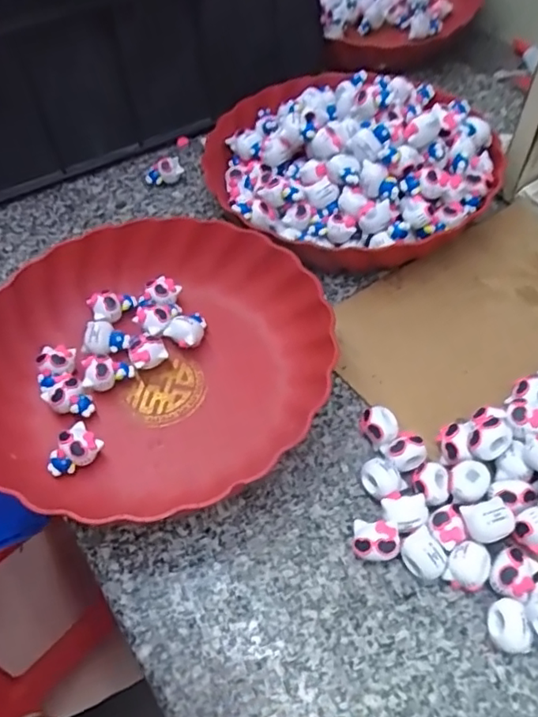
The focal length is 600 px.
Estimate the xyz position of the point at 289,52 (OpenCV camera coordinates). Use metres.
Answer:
(0.021, -0.309, 0.614)

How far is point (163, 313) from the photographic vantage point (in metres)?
0.45

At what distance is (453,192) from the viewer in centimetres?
45.5

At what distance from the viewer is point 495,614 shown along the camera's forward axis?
1.016 feet

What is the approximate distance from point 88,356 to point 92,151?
253 millimetres

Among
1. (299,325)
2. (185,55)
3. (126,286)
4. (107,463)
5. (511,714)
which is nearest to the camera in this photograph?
(511,714)

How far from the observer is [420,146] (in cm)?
44.8

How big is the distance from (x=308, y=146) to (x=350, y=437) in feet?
0.77

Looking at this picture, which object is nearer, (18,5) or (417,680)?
(417,680)

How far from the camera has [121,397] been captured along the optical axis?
0.42 m

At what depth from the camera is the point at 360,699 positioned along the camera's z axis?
0.30m

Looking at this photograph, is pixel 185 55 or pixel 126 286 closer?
pixel 126 286

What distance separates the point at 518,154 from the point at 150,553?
41.2 cm

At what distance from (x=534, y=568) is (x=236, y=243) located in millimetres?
301

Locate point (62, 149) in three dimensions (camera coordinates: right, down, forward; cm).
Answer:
(-19.3, -19.5, 56.2)

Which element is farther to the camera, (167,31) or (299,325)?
(167,31)

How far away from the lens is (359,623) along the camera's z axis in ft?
1.07

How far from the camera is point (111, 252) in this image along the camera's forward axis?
18.36 inches

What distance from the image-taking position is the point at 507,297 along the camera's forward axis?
0.46 metres

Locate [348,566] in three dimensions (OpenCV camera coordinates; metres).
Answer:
(0.046, 0.121, 0.345)

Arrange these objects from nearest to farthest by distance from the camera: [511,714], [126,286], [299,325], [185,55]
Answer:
[511,714], [299,325], [126,286], [185,55]

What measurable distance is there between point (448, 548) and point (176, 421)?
0.628ft

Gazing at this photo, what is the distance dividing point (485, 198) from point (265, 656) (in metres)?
0.37
